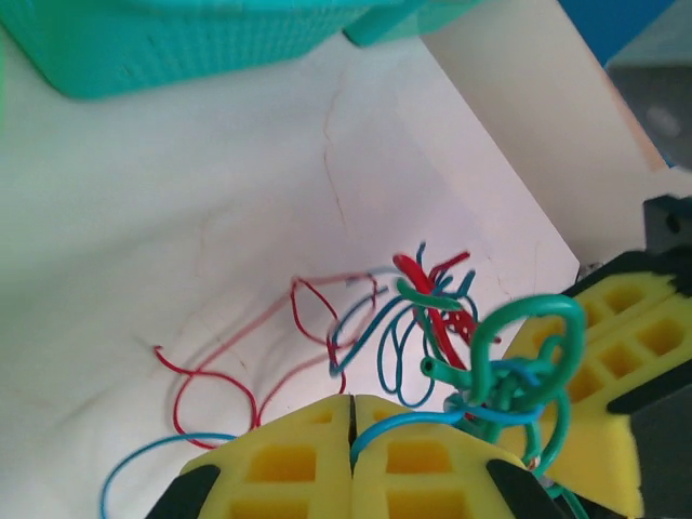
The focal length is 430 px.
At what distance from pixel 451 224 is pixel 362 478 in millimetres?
341

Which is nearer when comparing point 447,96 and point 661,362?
point 661,362

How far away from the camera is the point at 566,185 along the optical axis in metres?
0.569

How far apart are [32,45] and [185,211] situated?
9.4 centimetres

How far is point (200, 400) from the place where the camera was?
191 millimetres

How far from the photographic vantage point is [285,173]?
0.921ft

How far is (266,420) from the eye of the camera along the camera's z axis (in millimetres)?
206

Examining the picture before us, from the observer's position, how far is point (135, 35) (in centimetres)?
16.6

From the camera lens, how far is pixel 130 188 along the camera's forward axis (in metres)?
0.210

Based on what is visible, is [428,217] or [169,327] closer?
[169,327]

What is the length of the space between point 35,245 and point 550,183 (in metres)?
0.582

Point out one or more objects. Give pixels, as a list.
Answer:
- red strand (233, 373)

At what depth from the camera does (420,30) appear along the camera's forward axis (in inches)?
18.71

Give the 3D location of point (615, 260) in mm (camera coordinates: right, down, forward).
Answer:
(87, 0, 136)

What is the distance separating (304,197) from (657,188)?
0.476 m

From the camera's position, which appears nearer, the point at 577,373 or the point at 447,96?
the point at 577,373

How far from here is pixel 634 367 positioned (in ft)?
0.350

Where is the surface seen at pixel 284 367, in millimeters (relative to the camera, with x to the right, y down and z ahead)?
(-32, 57, 224)
